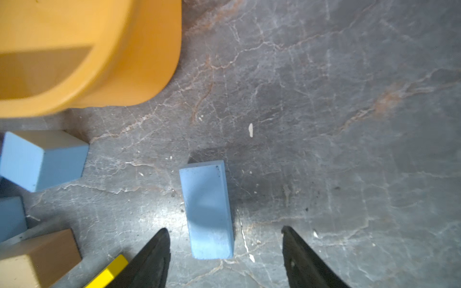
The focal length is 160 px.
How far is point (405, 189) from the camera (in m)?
0.10
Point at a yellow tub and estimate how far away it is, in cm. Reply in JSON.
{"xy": [104, 64], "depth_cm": 5.2}
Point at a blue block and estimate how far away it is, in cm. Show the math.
Position in the image: (204, 183)
Opposite edges: (201, 163), (213, 259)
Apparent size = √((213 − 201)² + (259 − 163)²) = 97 px
Actual size ≈ 6.2 cm
Distance = focal length × actual size / apparent size = 160 × 6.2 / 97 = 10.2 cm
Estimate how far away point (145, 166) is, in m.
0.13
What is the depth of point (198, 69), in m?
0.11
